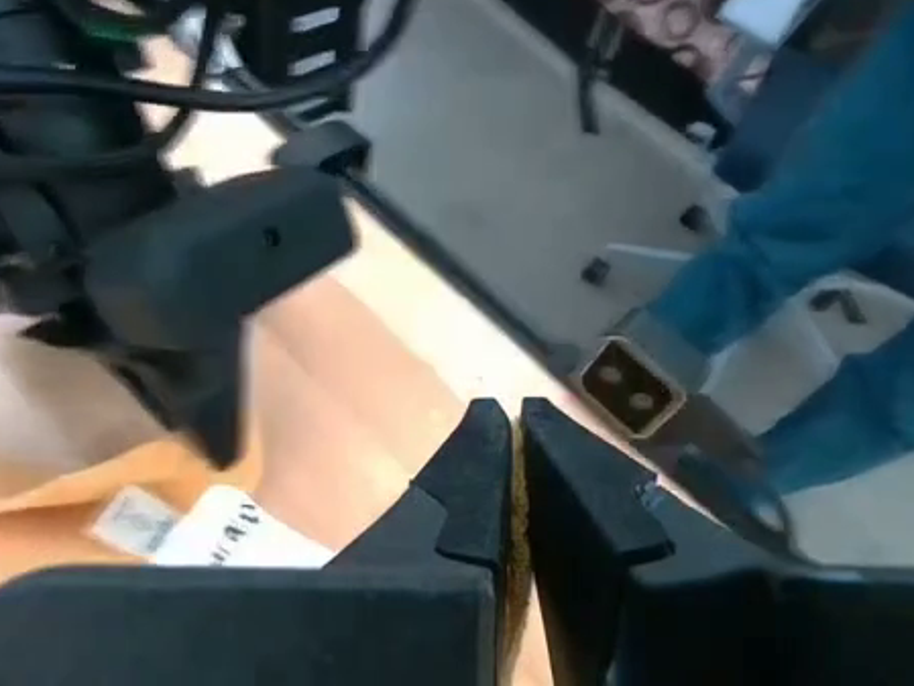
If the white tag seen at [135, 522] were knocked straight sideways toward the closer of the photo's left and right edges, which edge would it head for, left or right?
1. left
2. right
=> 1
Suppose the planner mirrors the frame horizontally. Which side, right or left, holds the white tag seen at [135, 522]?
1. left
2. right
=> 2
